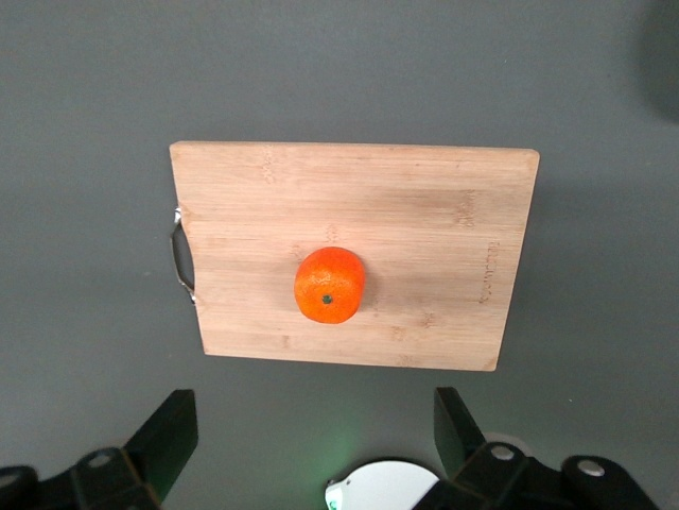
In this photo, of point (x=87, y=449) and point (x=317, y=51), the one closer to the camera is point (x=317, y=51).
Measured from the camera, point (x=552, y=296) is 17 inches away.
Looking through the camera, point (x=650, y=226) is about 15 inches away.
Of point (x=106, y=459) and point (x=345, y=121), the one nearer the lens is point (x=106, y=459).
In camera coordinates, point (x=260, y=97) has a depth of 14 inches.
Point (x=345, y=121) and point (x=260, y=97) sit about 3 inches from each other.
